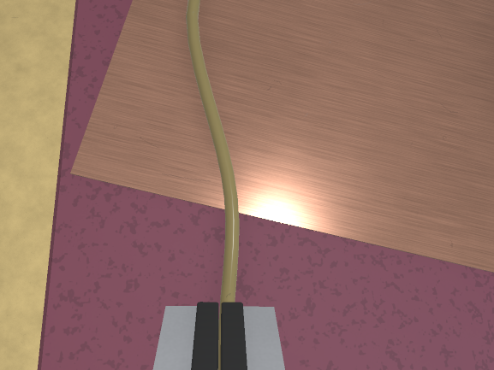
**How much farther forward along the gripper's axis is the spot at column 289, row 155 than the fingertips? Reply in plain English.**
Around 75 mm to go.

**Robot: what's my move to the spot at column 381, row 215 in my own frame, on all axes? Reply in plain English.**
69 mm to the right, 1 mm up and 59 mm forward in the gripper frame.

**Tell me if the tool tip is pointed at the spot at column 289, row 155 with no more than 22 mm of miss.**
No

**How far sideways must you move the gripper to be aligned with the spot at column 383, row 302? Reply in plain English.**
Probably 66 mm to the right.

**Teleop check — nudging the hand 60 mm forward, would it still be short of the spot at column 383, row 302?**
No

